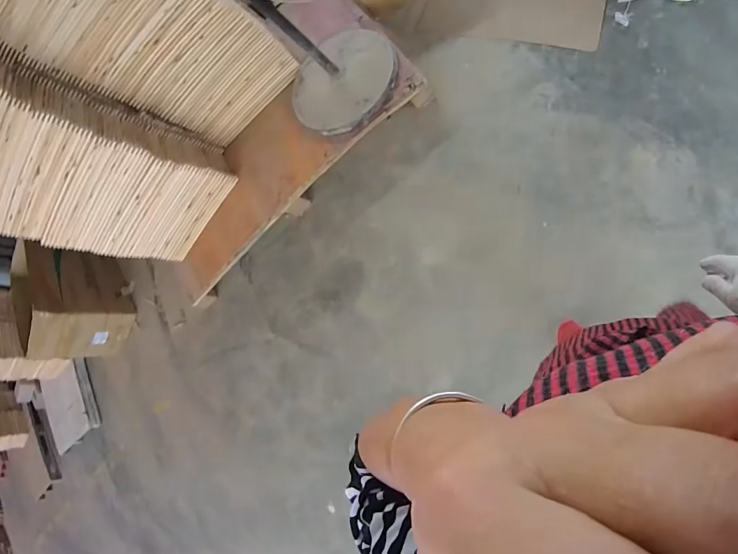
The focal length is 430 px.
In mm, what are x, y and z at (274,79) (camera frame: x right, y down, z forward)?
(-407, -764, 1552)

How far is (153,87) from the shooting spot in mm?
1257

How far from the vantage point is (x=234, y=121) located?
160.8 centimetres

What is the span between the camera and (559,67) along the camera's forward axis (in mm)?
1249

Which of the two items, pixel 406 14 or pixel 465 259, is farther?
pixel 406 14

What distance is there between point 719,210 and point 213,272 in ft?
6.208

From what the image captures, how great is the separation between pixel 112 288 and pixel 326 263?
63.01 inches

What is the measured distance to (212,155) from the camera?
1643 mm

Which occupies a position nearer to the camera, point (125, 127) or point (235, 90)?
point (125, 127)

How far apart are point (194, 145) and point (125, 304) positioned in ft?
3.876

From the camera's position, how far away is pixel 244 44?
53.28 inches

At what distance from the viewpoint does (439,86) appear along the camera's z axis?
1454 millimetres

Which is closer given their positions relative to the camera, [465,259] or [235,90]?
[465,259]

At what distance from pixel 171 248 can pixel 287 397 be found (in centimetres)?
79.1

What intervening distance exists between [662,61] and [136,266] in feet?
8.505

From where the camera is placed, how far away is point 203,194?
1.588m

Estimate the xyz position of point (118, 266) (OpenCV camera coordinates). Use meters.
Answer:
(-1.551, -0.043, 2.298)

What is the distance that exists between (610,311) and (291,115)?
4.362 feet

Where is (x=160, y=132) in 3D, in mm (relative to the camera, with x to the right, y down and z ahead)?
(-812, -514, 1420)

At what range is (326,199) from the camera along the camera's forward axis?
62.86 inches

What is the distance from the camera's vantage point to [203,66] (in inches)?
52.27
